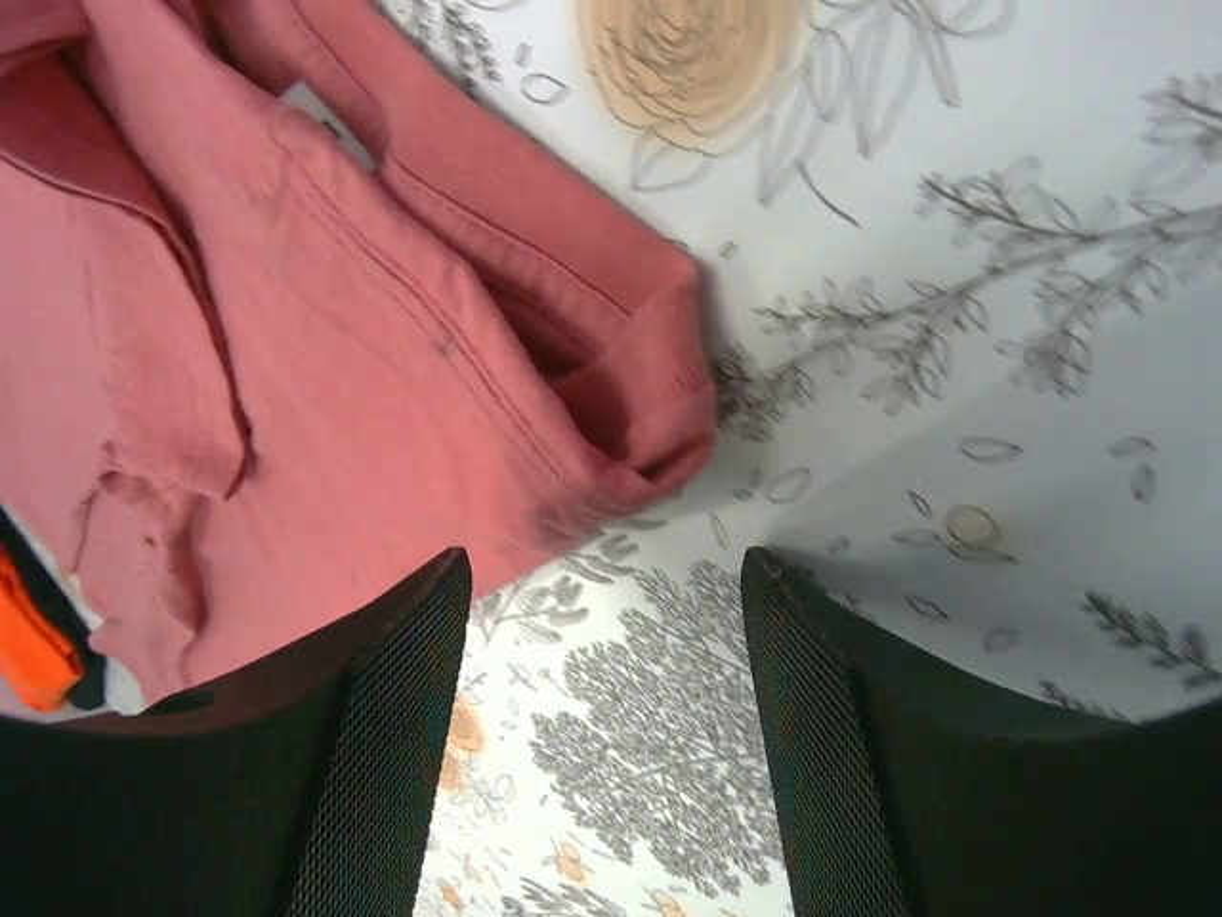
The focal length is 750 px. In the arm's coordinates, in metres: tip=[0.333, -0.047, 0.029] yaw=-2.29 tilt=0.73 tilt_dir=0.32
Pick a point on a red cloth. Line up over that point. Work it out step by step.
Red cloth: pixel (430, 354)
Spot straight below the gripper: (660, 519)
Gap right in the picture: about -0.051 m
Gap up in the picture: about 0.031 m
Picture right, in the arm's axes = (cos(yaw), sin(yaw)) = (cos(-2.29), sin(-2.29)) = (-0.659, -0.752)
Picture up, in the arm's axes = (-sin(yaw), cos(yaw)) = (0.752, -0.659)
Move = gap right * picture right + gap up * picture up = -0.051 * (-0.659, -0.752) + 0.031 * (0.752, -0.659) = (0.057, 0.018) m
Goal = tip + move = (0.333, -0.047) + (0.057, 0.018) = (0.390, -0.029) m
Distance to move = sqrt(0.057^2 + 0.018^2) = 0.060 m
Lined up before moving (within 0.02 m)? 0.060 >= 0.02, so no
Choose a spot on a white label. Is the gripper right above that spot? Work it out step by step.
White label: pixel (298, 96)
Spot straight below the gripper: (660, 519)
Gap right in the picture: about -0.090 m
Gap up in the picture: about 0.080 m
Picture right, in the arm's axes = (cos(yaw), sin(yaw)) = (cos(-2.29), sin(-2.29)) = (-0.659, -0.752)
Picture up, in the arm's axes = (-sin(yaw), cos(yaw)) = (0.752, -0.659)
Move = gap right * picture right + gap up * picture up = -0.090 * (-0.659, -0.752) + 0.080 * (0.752, -0.659) = (0.119, 0.015) m
Goal = tip + move = (0.333, -0.047) + (0.119, 0.015) = (0.452, -0.032) m
Distance to move = sqrt(0.119^2 + 0.015^2) = 0.120 m
Lined up (within 0.02 m)? 0.120 >= 0.02, so no
